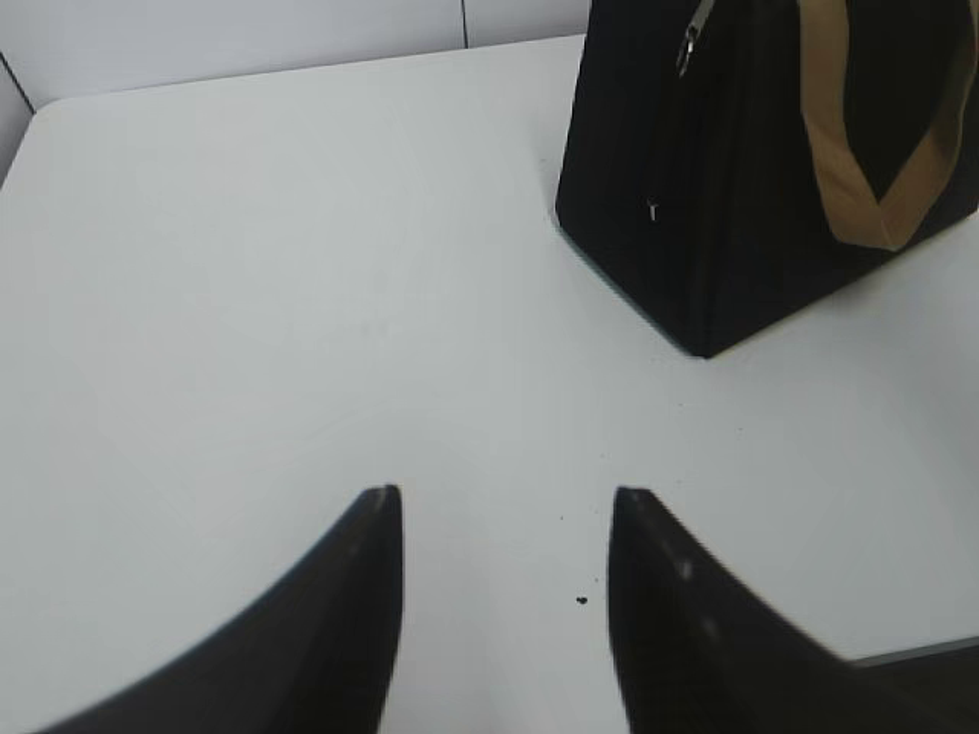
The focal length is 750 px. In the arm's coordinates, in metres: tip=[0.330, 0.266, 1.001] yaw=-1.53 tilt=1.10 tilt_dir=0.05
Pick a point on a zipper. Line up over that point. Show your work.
Zipper: pixel (696, 34)
Spot straight below the gripper: below the image
Error right in the image ≈ 0.081 m
Error up in the image ≈ 0.258 m
Image right, in the arm's axes = (cos(yaw), sin(yaw)) = (cos(-1.53), sin(-1.53)) = (0.041, -0.999)
Image up, in the arm's axes = (-sin(yaw), cos(yaw)) = (0.999, 0.041)
Move = error right × image right + error up × image up = 0.081 × (0.041, -0.999) + 0.258 × (0.999, 0.041) = (0.261, -0.070) m
Goal = tip + move = (0.330, 0.266) + (0.261, -0.070) = (0.591, 0.196) m
Distance to move = √(0.261² + (-0.070)²) = 0.270 m
Lined up already (within 0.02 m)? 0.270 ≥ 0.02, so no
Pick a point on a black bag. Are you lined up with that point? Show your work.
Black bag: pixel (735, 184)
Spot straight below the gripper: below the image
Error right in the image ≈ 0.106 m
Error up in the image ≈ 0.233 m
Image right, in the arm's axes = (cos(yaw), sin(yaw)) = (cos(-1.53), sin(-1.53)) = (0.041, -0.999)
Image up, in the arm's axes = (-sin(yaw), cos(yaw)) = (0.999, 0.041)
Move = error right × image right + error up × image up = 0.106 × (0.041, -0.999) + 0.233 × (0.999, 0.041) = (0.237, -0.096) m
Goal = tip + move = (0.330, 0.266) + (0.237, -0.096) = (0.567, 0.170) m
Distance to move = √(0.237² + (-0.096)²) = 0.256 m
Lined up (within 0.02 m)? 0.256 ≥ 0.02, so no
